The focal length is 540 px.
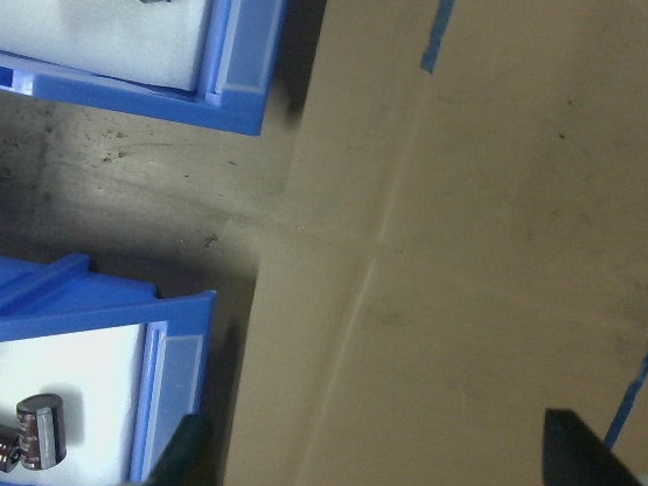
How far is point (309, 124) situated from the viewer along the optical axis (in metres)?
0.384

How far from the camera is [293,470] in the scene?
452 millimetres

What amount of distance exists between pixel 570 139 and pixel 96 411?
15.88 inches

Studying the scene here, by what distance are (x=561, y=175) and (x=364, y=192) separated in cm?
14.3

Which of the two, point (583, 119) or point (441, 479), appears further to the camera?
point (441, 479)

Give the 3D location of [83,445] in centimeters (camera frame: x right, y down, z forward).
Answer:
(-18.4, 15.5, 42.2)

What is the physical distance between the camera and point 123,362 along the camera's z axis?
40.5 centimetres

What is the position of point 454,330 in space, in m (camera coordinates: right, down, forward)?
(0.101, 0.067, 0.417)

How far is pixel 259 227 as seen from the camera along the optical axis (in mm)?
403

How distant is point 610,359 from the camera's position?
418mm

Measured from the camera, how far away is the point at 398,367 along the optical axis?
0.426m

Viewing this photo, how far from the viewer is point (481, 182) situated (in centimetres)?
38.9

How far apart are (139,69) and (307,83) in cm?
11.2

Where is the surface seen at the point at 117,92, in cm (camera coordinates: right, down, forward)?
(-10.7, -7.8, 28.0)

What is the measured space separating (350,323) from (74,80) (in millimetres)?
253

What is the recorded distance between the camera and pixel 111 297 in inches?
14.51

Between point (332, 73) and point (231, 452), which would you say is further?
point (231, 452)

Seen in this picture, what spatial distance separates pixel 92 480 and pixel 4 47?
1.065 ft

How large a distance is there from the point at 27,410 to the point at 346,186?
27.6 centimetres

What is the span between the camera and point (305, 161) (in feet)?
1.281
